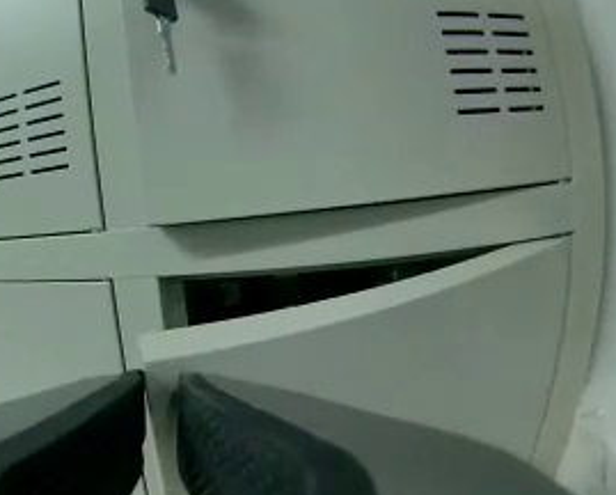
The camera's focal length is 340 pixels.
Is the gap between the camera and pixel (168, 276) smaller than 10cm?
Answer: No.
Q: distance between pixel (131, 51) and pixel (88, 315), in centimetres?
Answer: 17.0cm.
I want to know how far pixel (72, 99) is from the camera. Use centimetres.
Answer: 16.4cm.
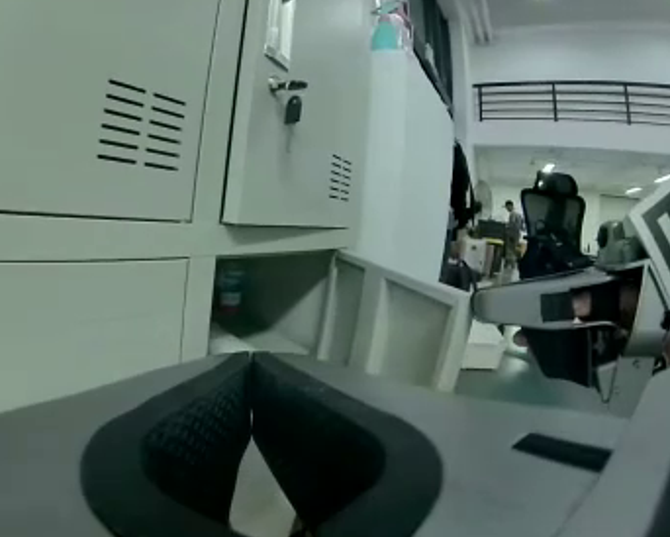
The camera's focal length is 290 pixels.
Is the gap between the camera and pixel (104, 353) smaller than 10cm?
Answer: No.
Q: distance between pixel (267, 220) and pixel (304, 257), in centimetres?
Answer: 29.5cm.
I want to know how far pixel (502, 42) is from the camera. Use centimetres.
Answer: 564.9cm.
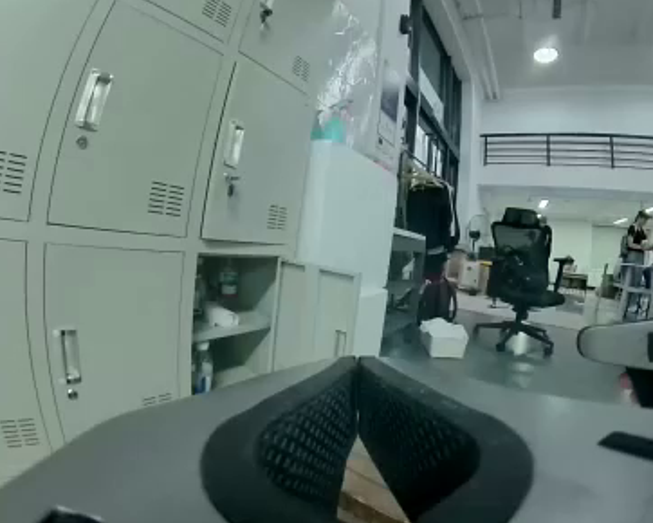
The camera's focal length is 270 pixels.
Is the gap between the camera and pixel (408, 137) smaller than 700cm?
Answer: Yes.
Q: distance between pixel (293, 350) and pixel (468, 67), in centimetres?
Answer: 699.2cm.
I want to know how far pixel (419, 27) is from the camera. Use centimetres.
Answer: 309.4cm.
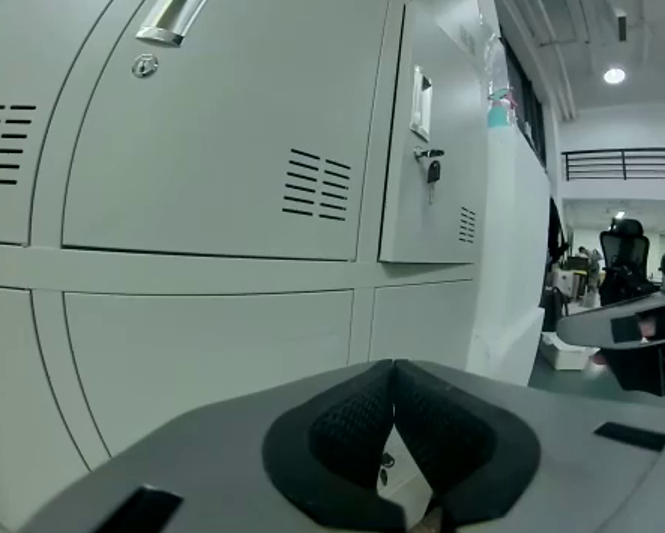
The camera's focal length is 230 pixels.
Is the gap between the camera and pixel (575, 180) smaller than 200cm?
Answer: No.
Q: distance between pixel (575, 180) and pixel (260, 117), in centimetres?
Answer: 758.9cm.
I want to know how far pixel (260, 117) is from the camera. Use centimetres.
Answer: 17.8cm.
